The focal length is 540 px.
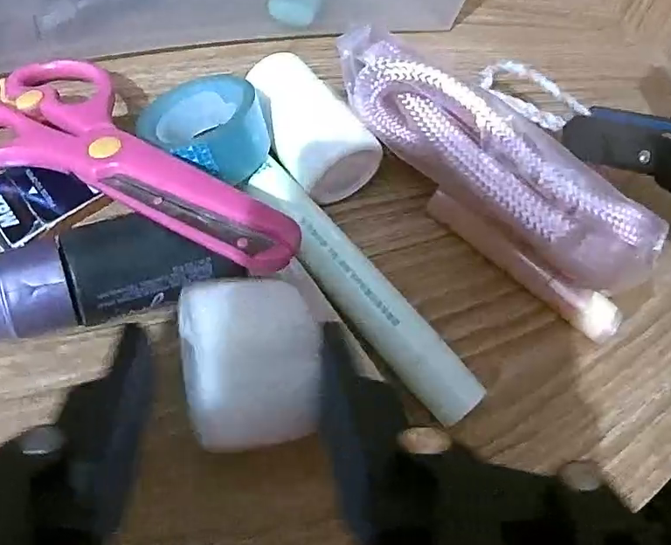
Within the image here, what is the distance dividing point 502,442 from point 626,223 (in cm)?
7.2

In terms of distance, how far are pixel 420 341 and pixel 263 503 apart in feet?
0.19

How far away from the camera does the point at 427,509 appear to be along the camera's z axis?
0.07 meters

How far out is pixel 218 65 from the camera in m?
0.20

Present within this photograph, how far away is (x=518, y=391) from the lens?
16.3 centimetres

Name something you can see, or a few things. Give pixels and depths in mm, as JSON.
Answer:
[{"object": "white roll", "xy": [248, 374], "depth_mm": 105}, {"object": "green marker", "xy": [366, 304], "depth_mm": 146}, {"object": "teal tape roll", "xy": [209, 120], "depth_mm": 158}, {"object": "purple spray bottle", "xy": [60, 291], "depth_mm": 114}, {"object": "dark blue card", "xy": [30, 203], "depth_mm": 137}]

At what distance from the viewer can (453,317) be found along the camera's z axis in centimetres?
17.1

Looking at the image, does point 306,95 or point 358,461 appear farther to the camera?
point 306,95

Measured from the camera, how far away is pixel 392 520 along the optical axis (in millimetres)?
71

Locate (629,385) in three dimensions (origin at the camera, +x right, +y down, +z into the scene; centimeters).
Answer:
(11.2, 4.5, 17.8)

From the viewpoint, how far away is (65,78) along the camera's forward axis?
0.556 feet

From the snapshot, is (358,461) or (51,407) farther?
(51,407)

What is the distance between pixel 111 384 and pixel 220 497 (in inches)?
1.94

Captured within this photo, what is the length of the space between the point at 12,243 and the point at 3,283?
0.03 meters

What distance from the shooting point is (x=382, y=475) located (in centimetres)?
7.8

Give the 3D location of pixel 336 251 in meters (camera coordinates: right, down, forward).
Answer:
(0.000, -0.006, 0.151)

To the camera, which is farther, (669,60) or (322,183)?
(669,60)

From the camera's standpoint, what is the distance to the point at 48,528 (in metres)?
0.06
